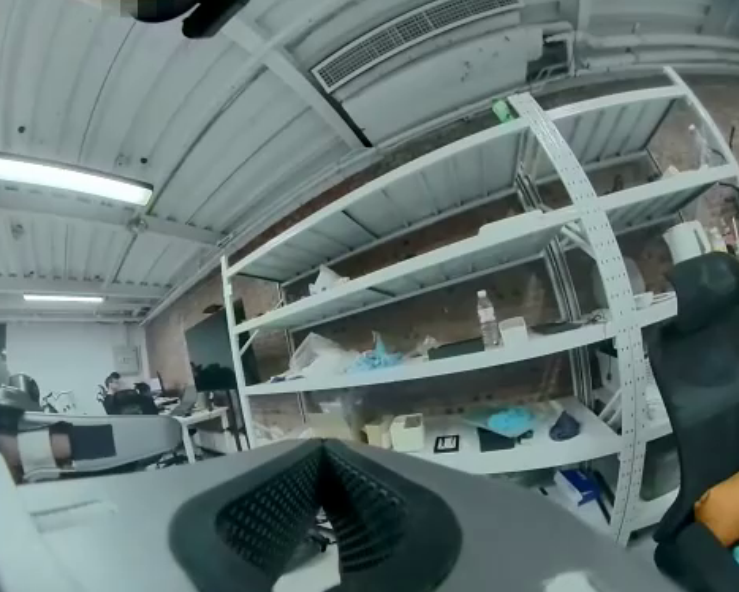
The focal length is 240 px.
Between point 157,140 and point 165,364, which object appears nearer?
point 157,140

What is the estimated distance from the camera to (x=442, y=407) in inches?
55.46

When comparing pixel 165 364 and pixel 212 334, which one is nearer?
pixel 212 334

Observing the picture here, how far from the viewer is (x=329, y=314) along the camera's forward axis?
1639 millimetres

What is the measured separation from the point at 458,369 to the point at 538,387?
0.773 m

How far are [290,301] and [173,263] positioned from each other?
2328 millimetres

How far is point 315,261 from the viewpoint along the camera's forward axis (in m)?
1.761

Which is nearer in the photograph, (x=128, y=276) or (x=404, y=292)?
(x=404, y=292)

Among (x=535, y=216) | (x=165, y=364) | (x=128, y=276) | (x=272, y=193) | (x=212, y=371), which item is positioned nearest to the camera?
(x=535, y=216)

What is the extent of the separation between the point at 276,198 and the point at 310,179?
550 mm

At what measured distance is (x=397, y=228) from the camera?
5.133 feet

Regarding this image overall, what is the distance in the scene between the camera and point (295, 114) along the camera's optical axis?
148.0 centimetres

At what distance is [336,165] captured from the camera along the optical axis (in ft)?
5.662

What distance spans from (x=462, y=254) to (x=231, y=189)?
6.975 feet

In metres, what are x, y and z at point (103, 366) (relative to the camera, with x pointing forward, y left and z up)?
(2.912, 5.389, -1.323)

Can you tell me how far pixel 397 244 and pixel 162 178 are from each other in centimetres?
200.6

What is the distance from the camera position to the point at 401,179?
3.281 feet

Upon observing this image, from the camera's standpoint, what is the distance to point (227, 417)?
6.726 ft

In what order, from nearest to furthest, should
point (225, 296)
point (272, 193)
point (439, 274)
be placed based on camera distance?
1. point (439, 274)
2. point (225, 296)
3. point (272, 193)

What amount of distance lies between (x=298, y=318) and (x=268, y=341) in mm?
794

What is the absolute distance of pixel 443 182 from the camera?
1.158 metres

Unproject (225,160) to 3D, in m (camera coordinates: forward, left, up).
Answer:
(1.625, 1.127, 1.157)

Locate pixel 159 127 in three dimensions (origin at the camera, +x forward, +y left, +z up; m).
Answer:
(1.071, 1.342, 1.216)
